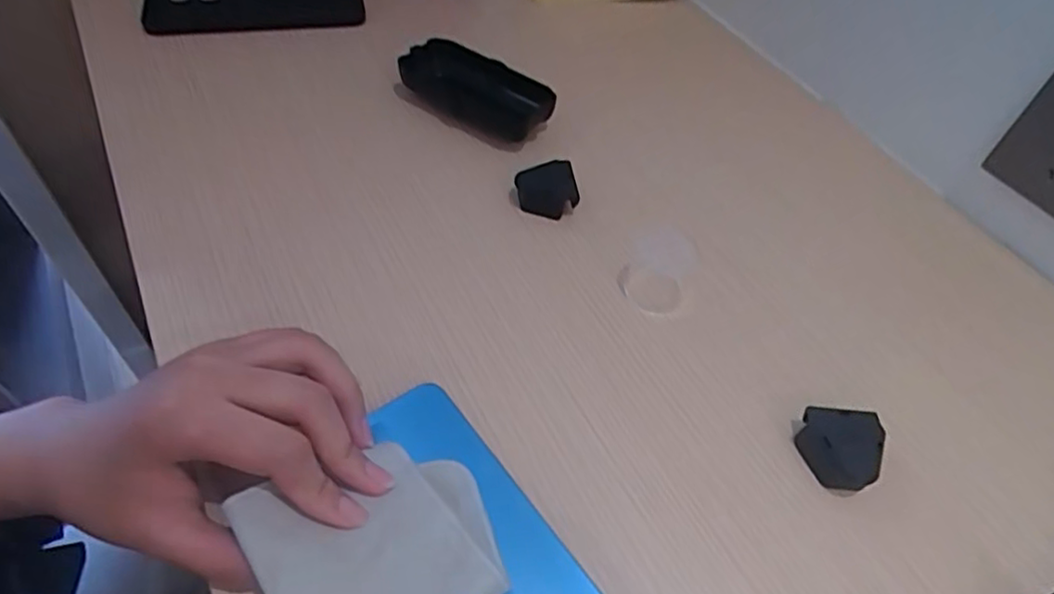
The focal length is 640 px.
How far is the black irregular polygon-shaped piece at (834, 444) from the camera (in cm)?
30.9
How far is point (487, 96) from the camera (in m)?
0.445
